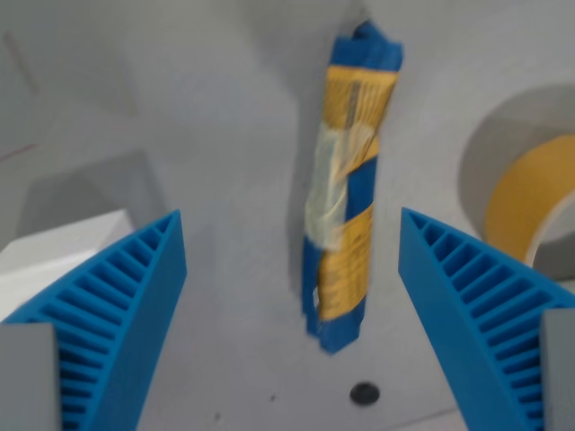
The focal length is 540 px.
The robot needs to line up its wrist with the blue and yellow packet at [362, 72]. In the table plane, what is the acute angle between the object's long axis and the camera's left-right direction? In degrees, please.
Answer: about 88°
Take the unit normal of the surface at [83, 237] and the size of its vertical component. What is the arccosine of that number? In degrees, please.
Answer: about 86°
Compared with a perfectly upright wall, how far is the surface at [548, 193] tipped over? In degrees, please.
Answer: about 0°
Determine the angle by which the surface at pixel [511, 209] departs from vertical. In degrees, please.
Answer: about 0°
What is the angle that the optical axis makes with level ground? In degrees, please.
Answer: about 68°
